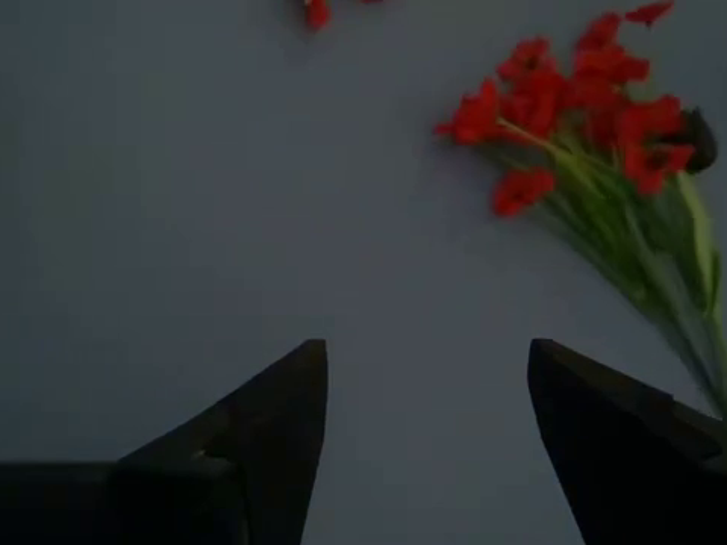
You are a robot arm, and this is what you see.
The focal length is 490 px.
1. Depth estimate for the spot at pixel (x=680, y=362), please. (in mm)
319 mm.
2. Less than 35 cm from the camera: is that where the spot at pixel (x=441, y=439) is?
Yes.
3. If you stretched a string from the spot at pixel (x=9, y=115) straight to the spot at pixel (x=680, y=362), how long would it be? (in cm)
40.1 cm.
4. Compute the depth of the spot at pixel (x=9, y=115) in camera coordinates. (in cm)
21.4 cm.
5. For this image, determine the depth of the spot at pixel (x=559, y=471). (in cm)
8.9 cm.
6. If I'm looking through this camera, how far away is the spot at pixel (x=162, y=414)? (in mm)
209 mm.
